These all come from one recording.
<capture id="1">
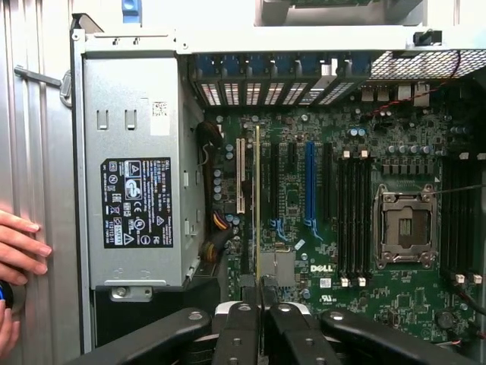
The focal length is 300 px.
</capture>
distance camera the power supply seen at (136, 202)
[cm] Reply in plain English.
21.2cm or so.
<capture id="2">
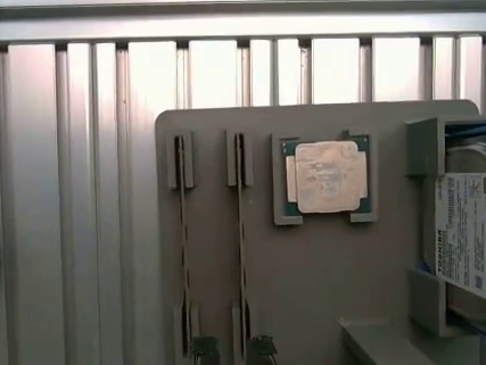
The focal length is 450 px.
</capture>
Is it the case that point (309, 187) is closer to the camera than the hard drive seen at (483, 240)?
Nope.
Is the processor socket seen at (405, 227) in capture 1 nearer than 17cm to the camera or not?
Nope.
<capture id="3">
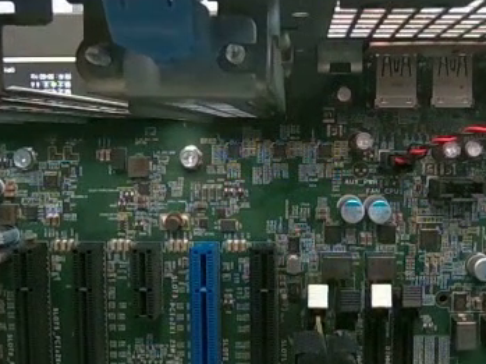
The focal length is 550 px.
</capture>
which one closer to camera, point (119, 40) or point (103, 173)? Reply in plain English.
The closer one is point (119, 40).
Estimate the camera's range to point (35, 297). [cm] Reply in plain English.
The camera is 19.7cm from point (35, 297).
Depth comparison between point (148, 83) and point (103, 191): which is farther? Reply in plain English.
Point (103, 191) sits farther back.
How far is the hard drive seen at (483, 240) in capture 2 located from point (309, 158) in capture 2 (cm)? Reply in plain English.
Close to 10.1cm.
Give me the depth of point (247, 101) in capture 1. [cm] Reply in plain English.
That's 32.4cm.
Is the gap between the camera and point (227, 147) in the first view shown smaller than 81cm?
Yep.
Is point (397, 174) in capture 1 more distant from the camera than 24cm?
Yep.
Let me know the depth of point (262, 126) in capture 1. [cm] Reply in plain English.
35.4cm from the camera.
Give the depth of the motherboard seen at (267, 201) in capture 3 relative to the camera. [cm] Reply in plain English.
Around 19.3cm.
